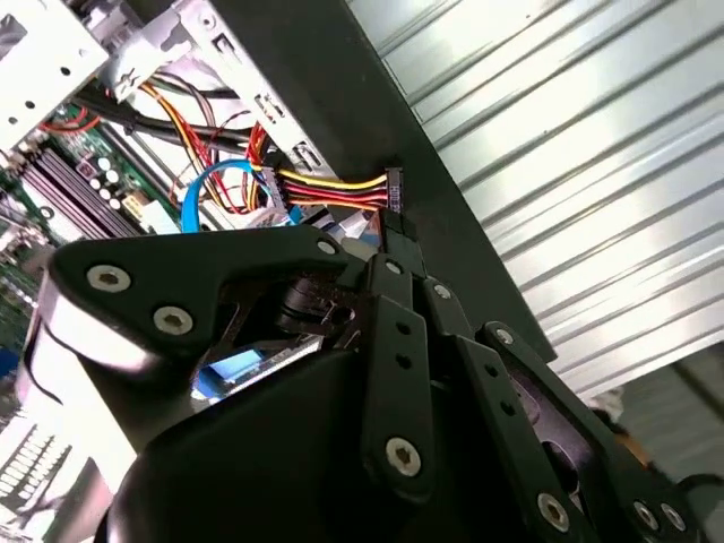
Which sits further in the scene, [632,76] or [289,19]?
[632,76]

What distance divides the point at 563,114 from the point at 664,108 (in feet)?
0.25

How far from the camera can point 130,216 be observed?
0.34 metres

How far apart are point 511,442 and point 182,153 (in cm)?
31.7

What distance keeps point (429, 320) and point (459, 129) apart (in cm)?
25.5

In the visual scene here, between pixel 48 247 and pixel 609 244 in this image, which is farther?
pixel 609 244

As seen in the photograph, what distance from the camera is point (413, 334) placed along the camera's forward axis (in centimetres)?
9.4

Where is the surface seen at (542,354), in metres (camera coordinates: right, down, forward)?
(0.089, 0.042, 0.219)

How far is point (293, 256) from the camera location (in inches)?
4.15

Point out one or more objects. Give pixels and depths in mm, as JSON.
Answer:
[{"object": "small black plug", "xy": [393, 187], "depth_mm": 159}]

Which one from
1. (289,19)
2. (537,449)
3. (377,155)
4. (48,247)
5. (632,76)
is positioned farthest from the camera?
(48,247)

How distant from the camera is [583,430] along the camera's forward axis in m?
0.10

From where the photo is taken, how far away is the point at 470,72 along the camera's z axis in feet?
1.03

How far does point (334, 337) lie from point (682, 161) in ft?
1.21

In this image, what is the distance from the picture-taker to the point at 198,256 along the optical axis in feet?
0.29

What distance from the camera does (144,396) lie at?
0.07 metres

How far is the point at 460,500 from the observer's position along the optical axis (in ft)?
0.23

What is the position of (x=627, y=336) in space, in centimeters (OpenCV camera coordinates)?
(26.3, 6.6, 43.7)
